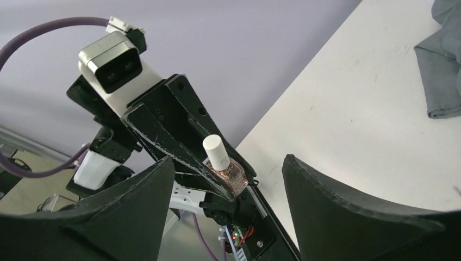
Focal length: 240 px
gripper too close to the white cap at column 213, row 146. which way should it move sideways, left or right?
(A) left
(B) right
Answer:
(B) right
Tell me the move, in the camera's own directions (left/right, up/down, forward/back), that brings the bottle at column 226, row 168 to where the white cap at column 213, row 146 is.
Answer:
Left by 0.4 inches, up by 0.8 inches, back by 0.8 inches.
